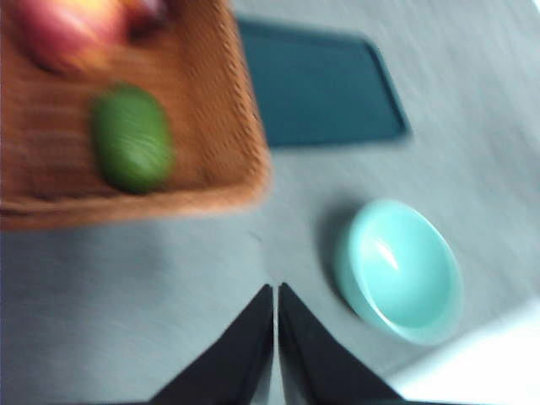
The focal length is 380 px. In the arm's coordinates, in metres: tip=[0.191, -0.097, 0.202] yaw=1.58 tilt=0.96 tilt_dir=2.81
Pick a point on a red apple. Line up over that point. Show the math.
Red apple: at (63, 38)
Spot straight below the gripper: (163, 366)
Gap right in the image ≈ -0.108 m
Gap up in the image ≈ 0.187 m
Image right, in the arm's axes = (cos(yaw), sin(yaw)) = (cos(1.58), sin(1.58)) = (-0.009, 1.000)
Image up, in the arm's axes = (-sin(yaw), cos(yaw)) = (-1.000, -0.009)
Move = gap right * image right + gap up * image up = -0.108 * (-0.009, 1.000) + 0.187 * (-1.000, -0.009) = (-0.186, -0.110) m
New position = tip + move = (0.191, -0.097) + (-0.186, -0.110) = (0.005, -0.207) m
Distance to move = sqrt((-0.186)^2 + (-0.110)^2) = 0.216 m
Lined up before moving (within 0.02 m)? 0.216 >= 0.02, so no
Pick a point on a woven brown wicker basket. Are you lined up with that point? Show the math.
Woven brown wicker basket: at (240, 118)
Spot straight below the gripper: (163, 366)
Gap right in the image ≈ 0.021 m
Gap up in the image ≈ 0.176 m
Image right, in the arm's axes = (cos(yaw), sin(yaw)) = (cos(1.58), sin(1.58)) = (-0.009, 1.000)
Image up, in the arm's axes = (-sin(yaw), cos(yaw)) = (-1.000, -0.009)
Move = gap right * image right + gap up * image up = 0.021 * (-0.009, 1.000) + 0.176 * (-1.000, -0.009) = (-0.176, 0.019) m
New position = tip + move = (0.191, -0.097) + (-0.176, 0.019) = (0.015, -0.078) m
Distance to move = sqrt((-0.176)^2 + 0.019^2) = 0.177 m
Lined up (within 0.02 m)? 0.177 >= 0.02, so no
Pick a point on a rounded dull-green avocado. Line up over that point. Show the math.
Rounded dull-green avocado: at (131, 139)
Spot straight below the gripper: (163, 366)
Gap right in the image ≈ -0.054 m
Gap up in the image ≈ 0.129 m
Image right, in the arm's axes = (cos(yaw), sin(yaw)) = (cos(1.58), sin(1.58)) = (-0.009, 1.000)
Image up, in the arm's axes = (-sin(yaw), cos(yaw)) = (-1.000, -0.009)
Move = gap right * image right + gap up * image up = -0.054 * (-0.009, 1.000) + 0.129 * (-1.000, -0.009) = (-0.129, -0.055) m
New position = tip + move = (0.191, -0.097) + (-0.129, -0.055) = (0.062, -0.152) m
Distance to move = sqrt((-0.129)^2 + (-0.055)^2) = 0.140 m
Lined up before moving (within 0.02 m)? 0.140 >= 0.02, so no
